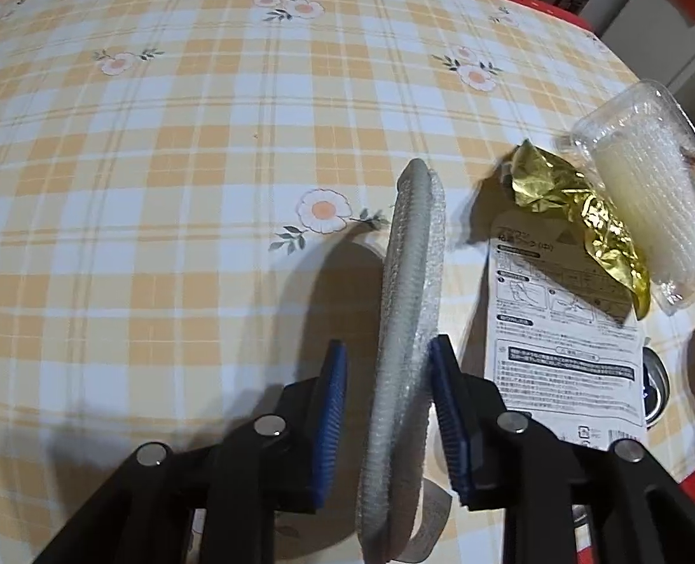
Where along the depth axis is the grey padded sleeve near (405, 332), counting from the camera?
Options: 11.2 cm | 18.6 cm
11.2 cm
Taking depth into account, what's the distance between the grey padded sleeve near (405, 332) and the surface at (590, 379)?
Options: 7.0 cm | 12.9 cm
12.9 cm
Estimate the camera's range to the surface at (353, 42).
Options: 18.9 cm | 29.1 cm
29.1 cm
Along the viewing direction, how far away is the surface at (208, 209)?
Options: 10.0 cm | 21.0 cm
21.0 cm
